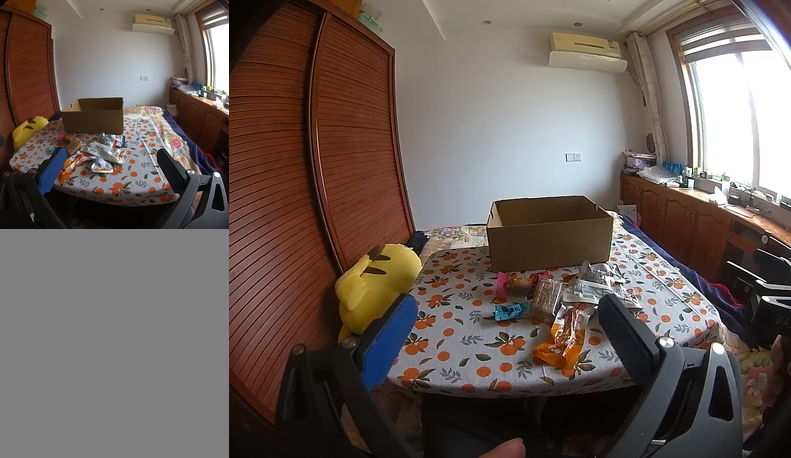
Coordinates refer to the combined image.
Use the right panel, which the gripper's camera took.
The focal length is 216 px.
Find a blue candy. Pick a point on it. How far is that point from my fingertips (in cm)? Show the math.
Where the fingertips would meet: at (508, 290), depth ≈ 13.1 cm
Blue candy: at (510, 311), depth ≈ 37.5 cm
Forward = object depth − fingertip depth = 37.5 − 13.1 = 24.4 cm
Right of the fingertips ≈ 0.3 cm
Down from the fingertips ≈ 10.7 cm
Total distance = √(forward² + right² + down²) = √(24.4² + 0.3² + 10.7²) = 26.6 cm
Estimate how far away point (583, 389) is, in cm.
25.2
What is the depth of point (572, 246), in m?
0.498
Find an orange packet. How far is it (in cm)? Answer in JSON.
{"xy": [563, 338], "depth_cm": 30.0}
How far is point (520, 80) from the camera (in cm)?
181.1
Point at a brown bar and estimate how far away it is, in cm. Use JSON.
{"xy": [547, 294], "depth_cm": 38.4}
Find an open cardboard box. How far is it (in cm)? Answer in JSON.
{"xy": [548, 236], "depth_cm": 48.5}
